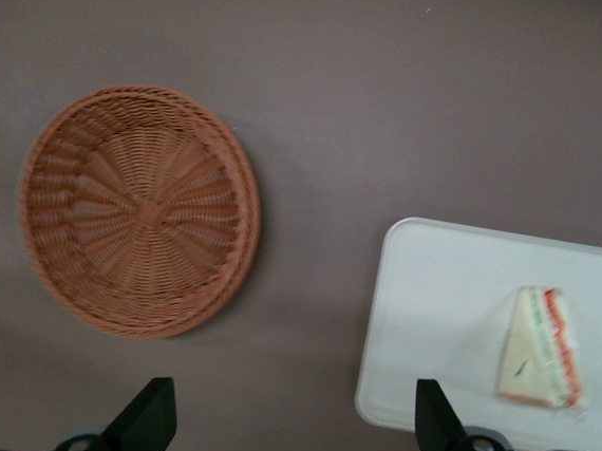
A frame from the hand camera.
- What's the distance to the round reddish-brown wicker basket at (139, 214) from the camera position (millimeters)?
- 510mm
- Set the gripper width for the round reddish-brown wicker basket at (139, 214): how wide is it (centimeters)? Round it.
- 29cm
